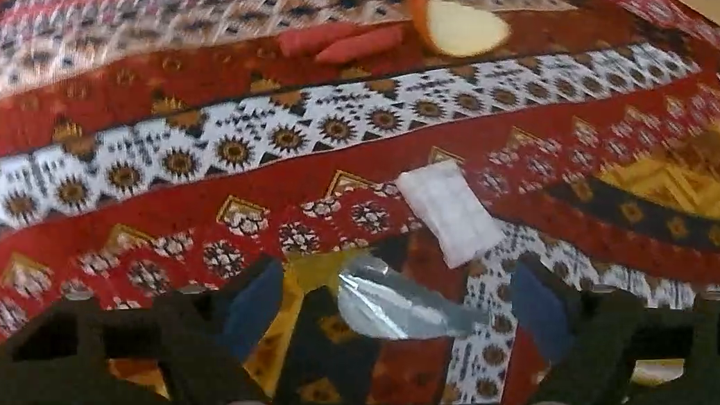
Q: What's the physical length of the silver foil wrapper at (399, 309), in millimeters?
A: 48 millimeters
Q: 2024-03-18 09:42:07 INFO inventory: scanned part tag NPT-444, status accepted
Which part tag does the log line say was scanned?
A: NPT-444
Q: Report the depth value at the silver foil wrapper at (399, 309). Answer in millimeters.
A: 187 millimeters
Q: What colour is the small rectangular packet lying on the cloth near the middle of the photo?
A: The small packet is white.
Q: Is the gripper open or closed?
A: It is open
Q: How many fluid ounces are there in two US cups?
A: Two US cups contain 16 US fluid ounces.
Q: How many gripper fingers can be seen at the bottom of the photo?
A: Two fingers
